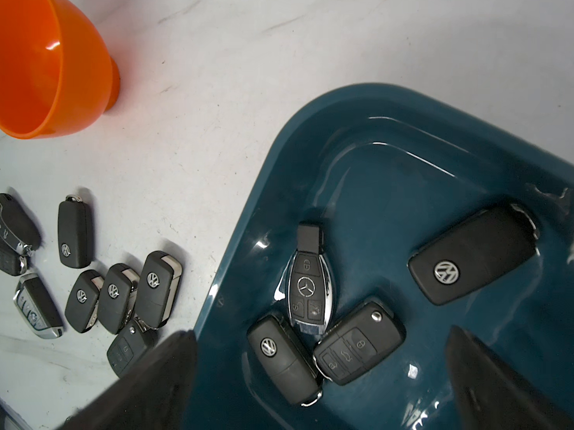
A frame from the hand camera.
> Looking at the gripper, is the translucent orange round bowl at pixel 46,69 off to its left or its right?
It's left for the translucent orange round bowl at pixel 46,69.
> Could you tell me how far to the left or right the smaller fob at pixel 80,312 is from the fingers?
Something like 24.4 cm left.
> What's the along-axis gap between the gripper tips and the translucent orange round bowl at pixel 46,69?
I'd say 19.5 cm.
